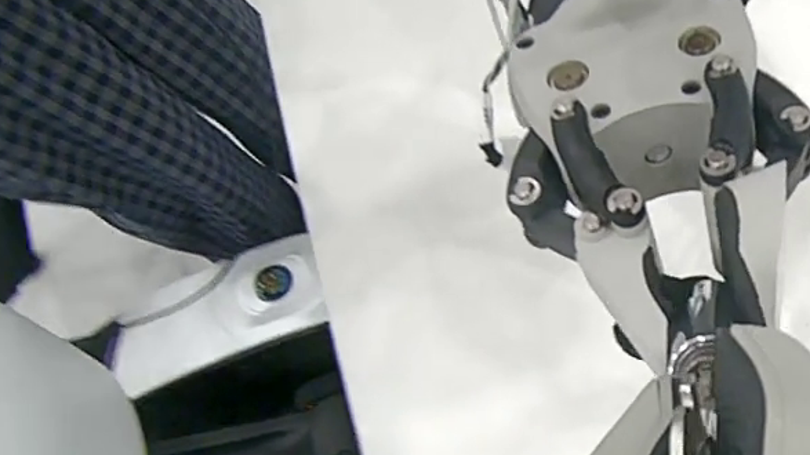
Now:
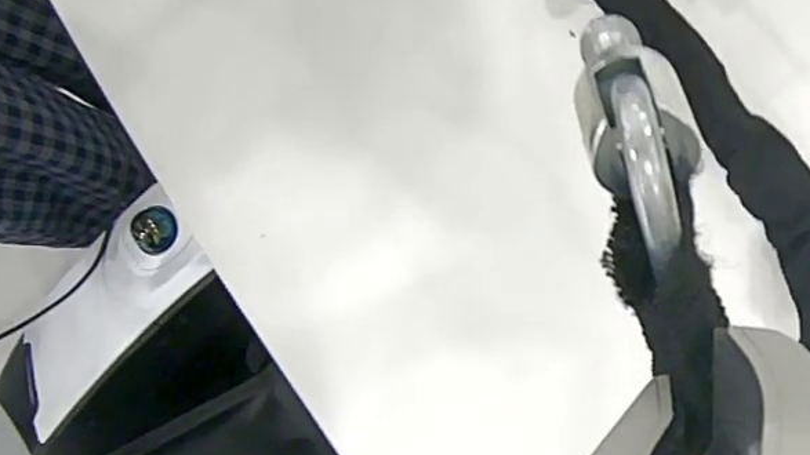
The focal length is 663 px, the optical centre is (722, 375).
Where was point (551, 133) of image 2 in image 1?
[605, 381]
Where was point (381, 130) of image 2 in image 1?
[493, 339]
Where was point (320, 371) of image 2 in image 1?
out of view
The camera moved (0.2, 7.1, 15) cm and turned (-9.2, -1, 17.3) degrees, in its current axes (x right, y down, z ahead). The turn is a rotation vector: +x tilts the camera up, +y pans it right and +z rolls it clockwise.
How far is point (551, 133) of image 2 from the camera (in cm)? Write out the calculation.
In image 1: (605, 381)
Lens distortion: small
Corrected for the turn = (605, 381) rotated by (9.2, 1, -17.3) degrees = (607, 309)
Parallax in y = 309 - 133 = 176 px
Pixels from centre = 309 - 375 = -66 px
Depth = (focal length · move down - pixels from centre · move ahead) / parallax = (663 · 7.1 - (-66) · 15) / 176 = (4707.3 - (-990)) / 176 = 5697.3 / 176 = 32.4 cm
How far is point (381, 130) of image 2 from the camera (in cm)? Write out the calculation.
In image 1: (493, 339)
Lens distortion: small
Corrected for the turn = (493, 339) rotated by (9.2, 1, -17.3) degrees = (486, 302)
Parallax in y = 302 - 130 = 172 px
Pixels from centre = 302 - 375 = -73 px
Depth = (focal length · move down - pixels from centre · move ahead) / parallax = (663 · 7.1 - (-73) · 15) / 172 = (4707.3 - (-1095)) / 172 = 5802.3 / 172 = 33.7 cm
